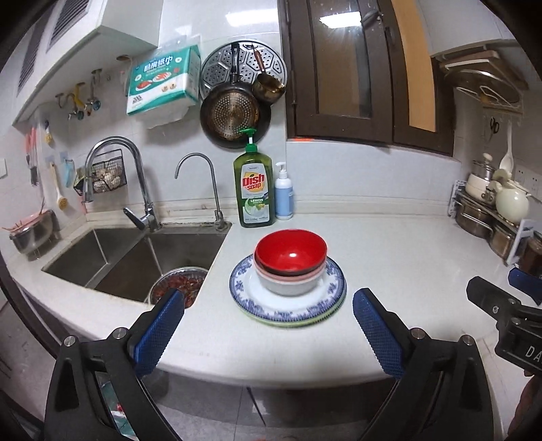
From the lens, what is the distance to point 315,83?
1.774 ft

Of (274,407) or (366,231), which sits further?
(366,231)

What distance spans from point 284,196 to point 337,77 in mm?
452

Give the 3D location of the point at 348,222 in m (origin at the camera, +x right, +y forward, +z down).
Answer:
(0.246, 0.610, -0.023)

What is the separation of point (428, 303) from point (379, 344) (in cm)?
35.3

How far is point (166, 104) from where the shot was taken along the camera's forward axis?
1.483 feet

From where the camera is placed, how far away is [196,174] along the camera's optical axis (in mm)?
666

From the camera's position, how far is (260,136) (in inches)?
23.21

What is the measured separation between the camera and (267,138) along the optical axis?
595 mm

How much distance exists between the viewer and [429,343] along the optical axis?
0.179 feet

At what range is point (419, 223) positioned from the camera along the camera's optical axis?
1.915 feet

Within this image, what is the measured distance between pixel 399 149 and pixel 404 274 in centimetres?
43.9

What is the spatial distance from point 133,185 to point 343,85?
86.1 cm

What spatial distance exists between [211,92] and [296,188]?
0.411 m

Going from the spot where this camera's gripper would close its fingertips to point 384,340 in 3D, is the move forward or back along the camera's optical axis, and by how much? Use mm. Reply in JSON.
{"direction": "back", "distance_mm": 61}

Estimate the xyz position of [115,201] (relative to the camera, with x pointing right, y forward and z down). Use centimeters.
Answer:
(-68.4, 74.0, -12.7)

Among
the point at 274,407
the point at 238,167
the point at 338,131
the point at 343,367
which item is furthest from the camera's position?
the point at 338,131

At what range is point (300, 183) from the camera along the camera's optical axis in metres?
0.658

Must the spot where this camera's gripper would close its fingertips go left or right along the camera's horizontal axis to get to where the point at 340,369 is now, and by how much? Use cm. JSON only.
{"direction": "right", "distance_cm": 10.0}

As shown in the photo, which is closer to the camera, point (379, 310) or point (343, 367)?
point (379, 310)

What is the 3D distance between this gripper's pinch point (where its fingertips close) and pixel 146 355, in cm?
8.5

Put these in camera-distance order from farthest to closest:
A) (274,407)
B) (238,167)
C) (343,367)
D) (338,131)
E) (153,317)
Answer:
(338,131) → (238,167) → (274,407) → (343,367) → (153,317)

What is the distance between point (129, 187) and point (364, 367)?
36.53 inches

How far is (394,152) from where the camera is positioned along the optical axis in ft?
1.879

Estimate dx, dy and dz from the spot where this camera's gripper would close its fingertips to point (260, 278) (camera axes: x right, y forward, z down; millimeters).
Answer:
(-13, 206, 45)

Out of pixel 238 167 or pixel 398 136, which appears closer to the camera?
pixel 238 167

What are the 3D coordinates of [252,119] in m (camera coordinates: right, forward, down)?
(-0.046, 0.534, -0.317)
